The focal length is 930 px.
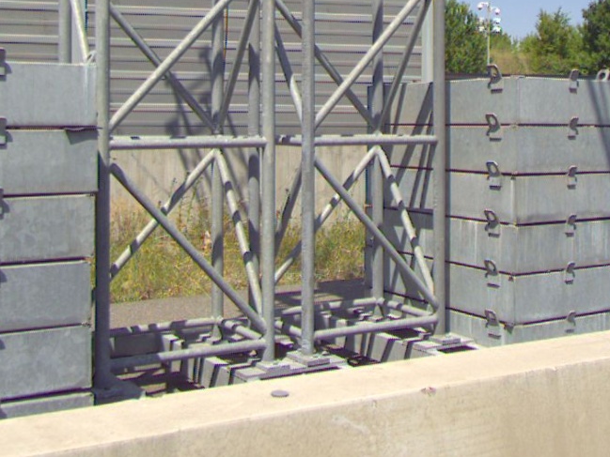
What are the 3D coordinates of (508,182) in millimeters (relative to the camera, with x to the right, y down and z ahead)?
(1012, -222, 4610)

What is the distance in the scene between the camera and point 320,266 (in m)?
8.65

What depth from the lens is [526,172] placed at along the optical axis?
4.67 m

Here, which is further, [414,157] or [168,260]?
[168,260]

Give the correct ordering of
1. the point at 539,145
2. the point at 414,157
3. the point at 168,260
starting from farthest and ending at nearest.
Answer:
the point at 168,260 > the point at 414,157 > the point at 539,145

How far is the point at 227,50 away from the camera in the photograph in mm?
4455

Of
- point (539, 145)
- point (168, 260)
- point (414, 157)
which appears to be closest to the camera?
point (539, 145)

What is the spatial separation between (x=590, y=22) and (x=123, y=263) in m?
60.2

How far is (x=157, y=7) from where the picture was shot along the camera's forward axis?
9647 millimetres

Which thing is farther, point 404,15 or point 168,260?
point 168,260

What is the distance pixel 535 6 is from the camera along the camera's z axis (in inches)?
2489

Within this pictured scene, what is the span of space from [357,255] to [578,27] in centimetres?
6430

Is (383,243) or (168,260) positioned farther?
(168,260)

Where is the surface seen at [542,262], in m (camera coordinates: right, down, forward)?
(1.21, 0.16, 4.77)

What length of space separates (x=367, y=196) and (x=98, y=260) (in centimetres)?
298

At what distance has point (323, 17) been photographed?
1016cm

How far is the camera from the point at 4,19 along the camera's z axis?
9.21 m

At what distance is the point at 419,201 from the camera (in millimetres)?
5157

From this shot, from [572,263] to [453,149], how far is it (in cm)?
83

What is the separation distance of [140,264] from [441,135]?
3.52 m

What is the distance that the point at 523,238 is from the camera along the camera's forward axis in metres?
4.72

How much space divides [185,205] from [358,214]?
451cm

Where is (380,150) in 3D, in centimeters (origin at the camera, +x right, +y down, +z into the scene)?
(44, -44, 544)
